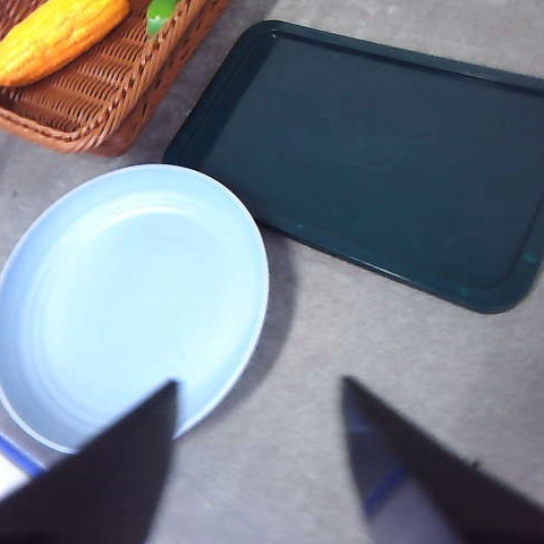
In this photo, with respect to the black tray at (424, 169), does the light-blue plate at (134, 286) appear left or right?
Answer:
left
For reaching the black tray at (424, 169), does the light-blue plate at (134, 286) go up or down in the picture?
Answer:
up
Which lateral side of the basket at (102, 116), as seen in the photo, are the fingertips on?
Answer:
right
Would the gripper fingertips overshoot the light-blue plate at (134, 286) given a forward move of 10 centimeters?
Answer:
no
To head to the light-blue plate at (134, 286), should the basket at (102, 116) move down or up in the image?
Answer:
down
